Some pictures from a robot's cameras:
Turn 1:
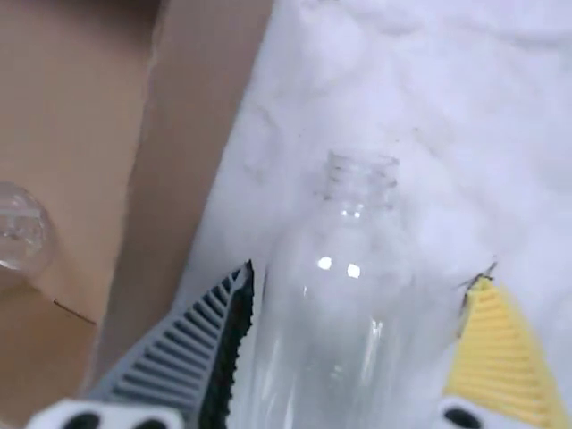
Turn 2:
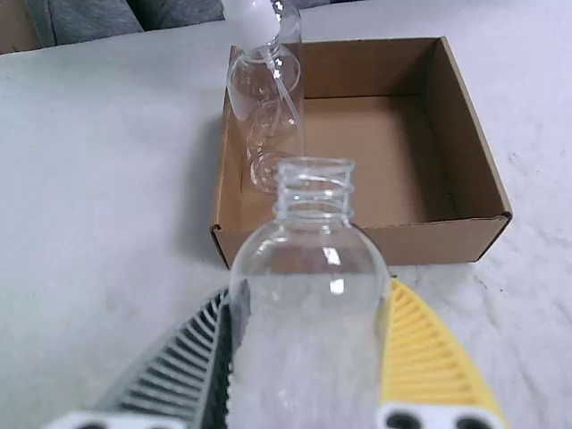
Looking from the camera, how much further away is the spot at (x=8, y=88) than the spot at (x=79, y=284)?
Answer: Something like 9.1 cm.
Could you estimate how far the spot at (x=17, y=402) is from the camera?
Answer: About 20.9 cm from the camera.
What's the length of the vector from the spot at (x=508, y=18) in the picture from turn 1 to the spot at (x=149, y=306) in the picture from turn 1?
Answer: Best guess: 13.6 cm.
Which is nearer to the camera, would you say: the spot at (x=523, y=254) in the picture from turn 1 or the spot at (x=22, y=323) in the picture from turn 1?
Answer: Going with the spot at (x=523, y=254) in the picture from turn 1.
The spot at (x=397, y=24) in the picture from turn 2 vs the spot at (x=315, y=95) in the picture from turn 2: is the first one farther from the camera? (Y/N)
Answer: Y
